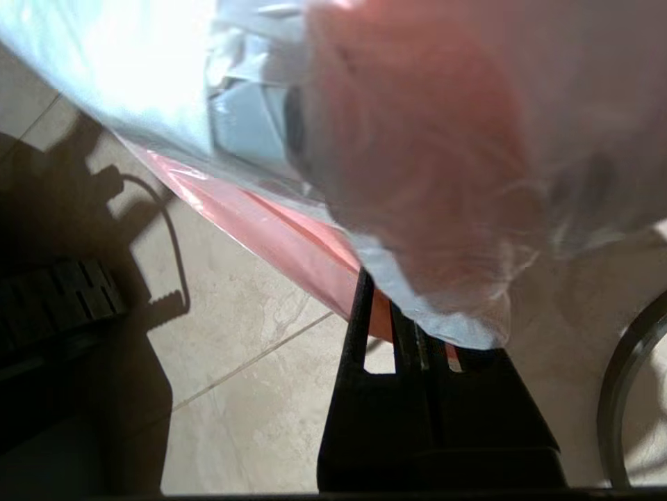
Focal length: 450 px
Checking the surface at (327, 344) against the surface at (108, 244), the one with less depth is the surface at (327, 344).
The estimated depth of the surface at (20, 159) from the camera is 47.4 centimetres.
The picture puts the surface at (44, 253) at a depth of 47.9 centimetres.
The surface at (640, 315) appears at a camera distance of 27.8 centimetres.
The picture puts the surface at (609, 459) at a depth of 29.7 centimetres.
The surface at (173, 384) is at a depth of 44.0 centimetres.
